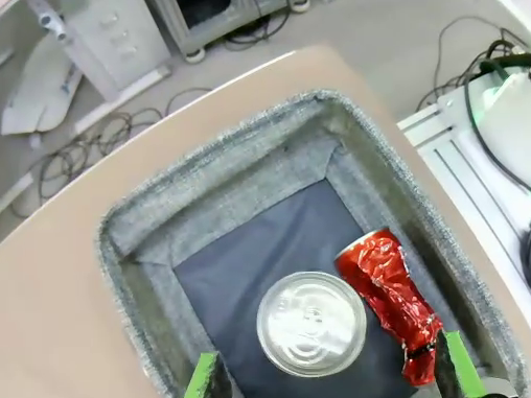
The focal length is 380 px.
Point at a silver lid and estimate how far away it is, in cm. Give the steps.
Position in the image: (310, 324)
Edge pixels: (257, 324), (366, 324)
Apparent size = 366 - 257 = 109 px
True size: about 5.5 cm
Distance = focal length * true size / apparent size = 380 * 5.5 / 109 = 19.2 cm
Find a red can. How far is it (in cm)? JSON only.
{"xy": [370, 264], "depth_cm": 27.2}
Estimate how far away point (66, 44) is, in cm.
91.6
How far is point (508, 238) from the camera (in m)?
0.46
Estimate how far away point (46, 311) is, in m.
0.32
